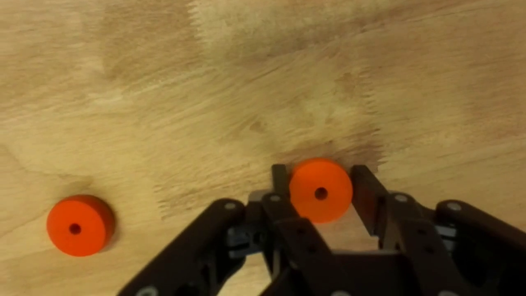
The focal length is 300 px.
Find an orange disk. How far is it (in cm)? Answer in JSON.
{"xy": [81, 219], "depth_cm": 17.8}
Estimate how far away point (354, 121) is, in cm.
17.0
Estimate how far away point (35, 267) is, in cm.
19.6
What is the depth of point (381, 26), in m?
0.160
